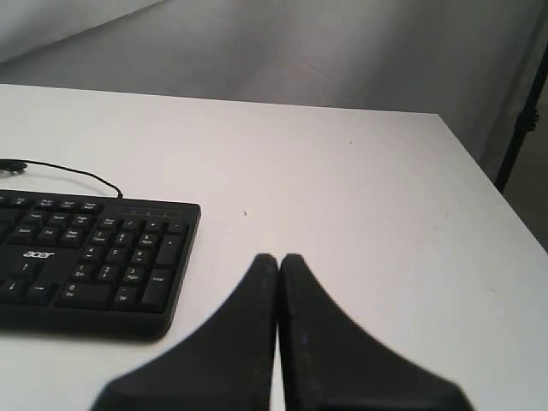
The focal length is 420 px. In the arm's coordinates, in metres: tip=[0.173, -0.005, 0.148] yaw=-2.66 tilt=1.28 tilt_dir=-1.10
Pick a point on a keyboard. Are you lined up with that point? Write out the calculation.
Keyboard: pixel (92, 265)
Spot straight below the gripper: below the image
Error right in the image ≈ -0.129 m
Error up in the image ≈ 0.151 m
Image right, in the arm's axes = (cos(yaw), sin(yaw)) = (cos(-2.66), sin(-2.66)) = (-0.886, -0.463)
Image up, in the arm's axes = (-sin(yaw), cos(yaw)) = (0.463, -0.886)
Move = error right × image right + error up × image up = -0.129 × (-0.886, -0.463) + 0.151 × (0.463, -0.886) = (0.184, -0.074) m
Goal = tip + move = (0.173, -0.005) + (0.184, -0.074) = (0.357, -0.079) m
Distance to move = √(0.184² + (-0.074)²) = 0.198 m
Lined up (within 0.02 m)? 0.198 ≥ 0.02, so no
